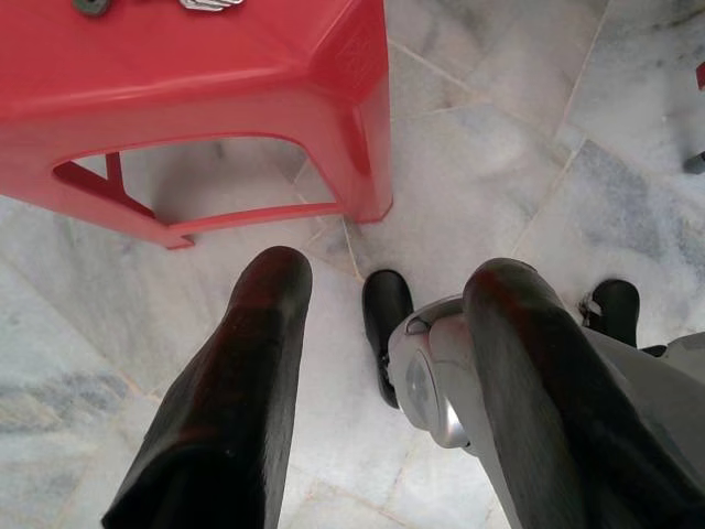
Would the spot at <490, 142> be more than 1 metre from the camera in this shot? no
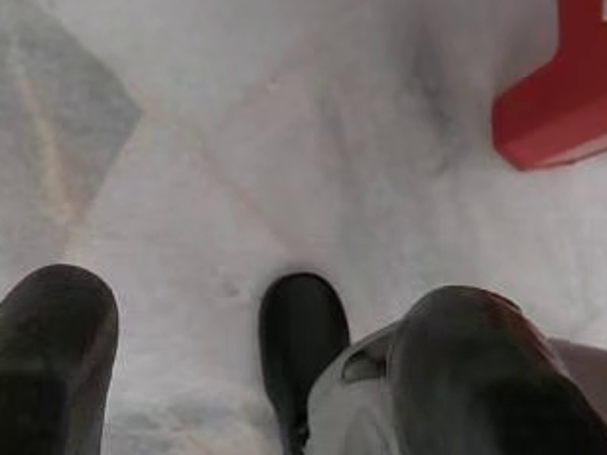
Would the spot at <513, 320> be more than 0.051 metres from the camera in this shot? yes
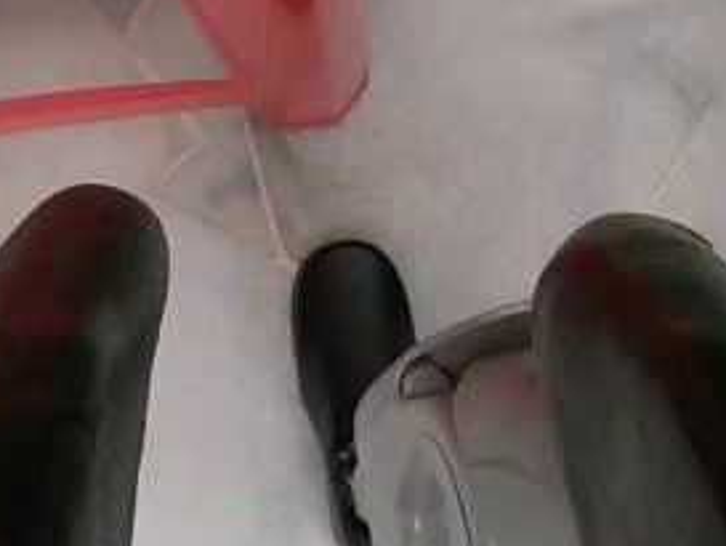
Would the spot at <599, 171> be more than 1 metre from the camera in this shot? no
